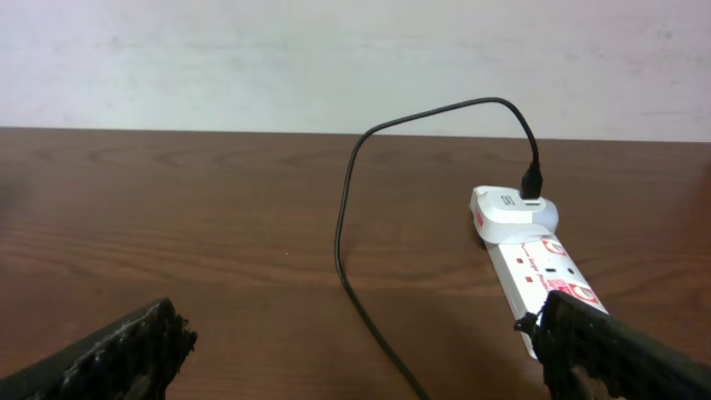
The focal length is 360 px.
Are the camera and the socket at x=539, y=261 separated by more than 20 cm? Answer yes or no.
Yes
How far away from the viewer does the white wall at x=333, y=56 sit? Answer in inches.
21.6 in
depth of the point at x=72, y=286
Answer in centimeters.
32.6 cm
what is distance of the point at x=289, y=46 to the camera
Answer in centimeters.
54.6 cm
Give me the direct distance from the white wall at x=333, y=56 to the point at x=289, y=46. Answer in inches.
2.7 in
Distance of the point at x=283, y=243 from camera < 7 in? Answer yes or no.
No
